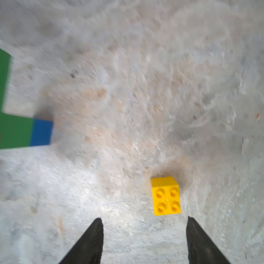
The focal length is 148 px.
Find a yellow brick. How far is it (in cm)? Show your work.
Location: (166, 196)
Opposite edges: (152, 197), (179, 194)
Size in the image = sqrt((179 - 152)^2 + (197 - 194)^2) = 27 px
Actual size: about 3.2 cm
Depth = focal length * actual size / size in the image = 148 * 3.2 / 27 = 17.5 cm
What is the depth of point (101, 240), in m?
0.09
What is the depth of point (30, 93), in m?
0.21
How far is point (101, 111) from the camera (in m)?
0.21
